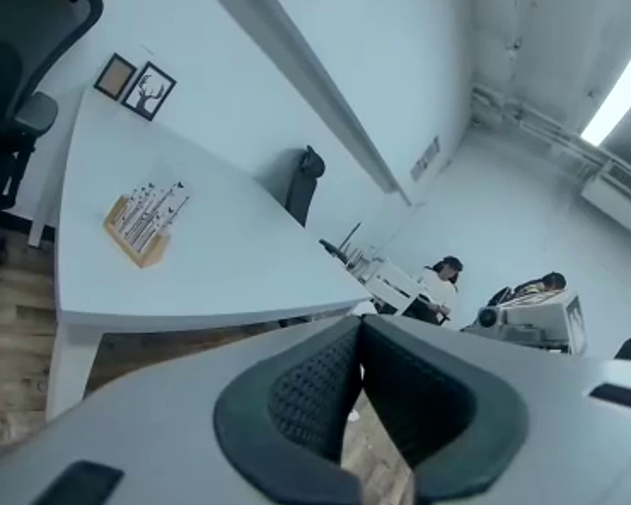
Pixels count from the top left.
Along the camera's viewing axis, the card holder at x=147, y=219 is 37 cm out.
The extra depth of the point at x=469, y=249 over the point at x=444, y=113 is 68 cm.
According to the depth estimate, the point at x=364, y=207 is 267 cm from the camera.
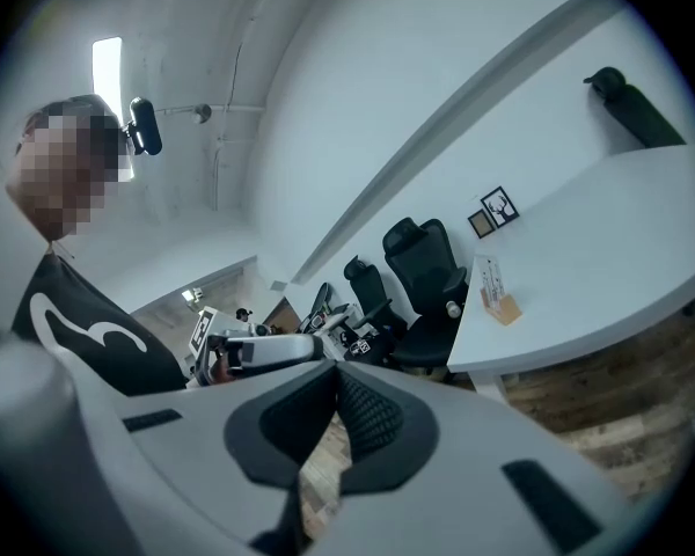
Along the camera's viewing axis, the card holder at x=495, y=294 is 31 cm out.
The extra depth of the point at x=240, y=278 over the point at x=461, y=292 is 366 cm.
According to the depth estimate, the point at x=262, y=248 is 253 cm from the camera.
